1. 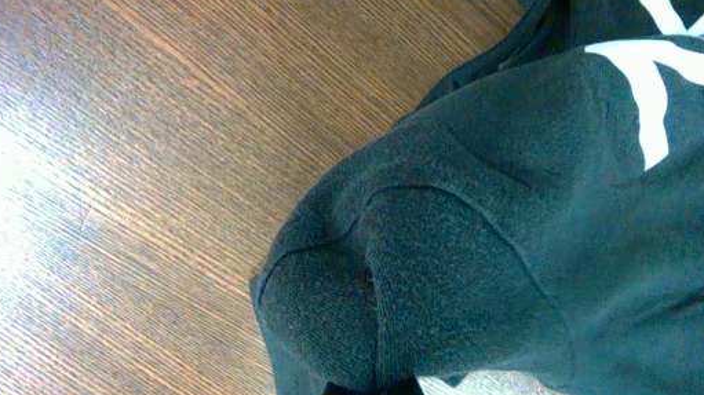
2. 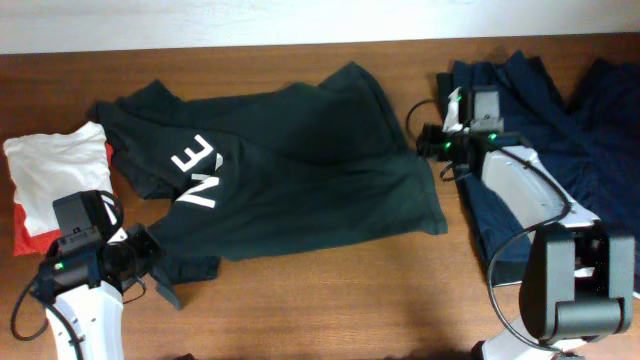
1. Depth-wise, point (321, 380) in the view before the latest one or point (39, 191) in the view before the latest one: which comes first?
point (321, 380) in the view before the latest one
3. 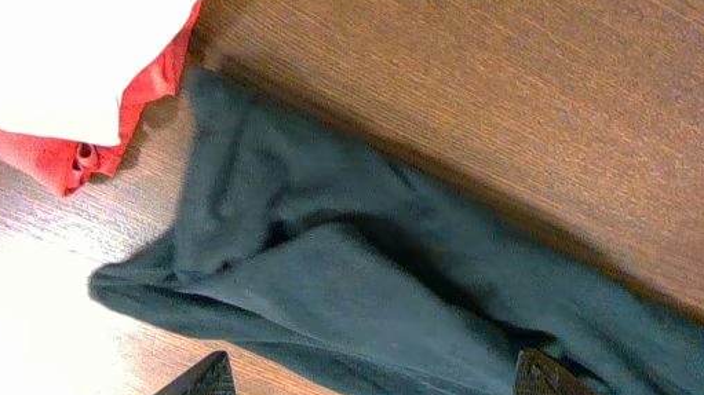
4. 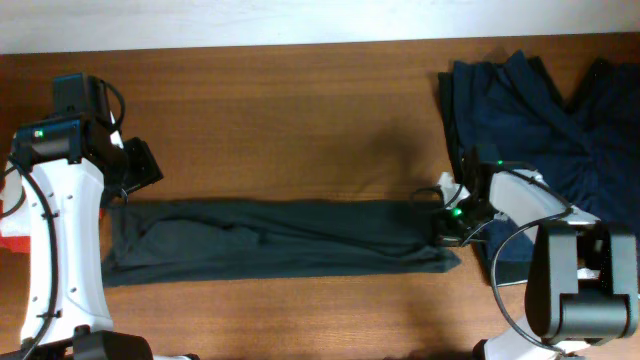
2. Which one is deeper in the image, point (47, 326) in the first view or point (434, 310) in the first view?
point (47, 326) in the first view
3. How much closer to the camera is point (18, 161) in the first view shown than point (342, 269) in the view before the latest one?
0.080 m
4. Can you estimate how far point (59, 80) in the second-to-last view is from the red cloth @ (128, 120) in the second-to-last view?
0.047 m
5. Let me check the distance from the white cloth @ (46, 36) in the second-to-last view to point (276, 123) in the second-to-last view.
0.128 m
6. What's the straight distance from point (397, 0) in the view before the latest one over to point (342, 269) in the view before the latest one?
0.173 m
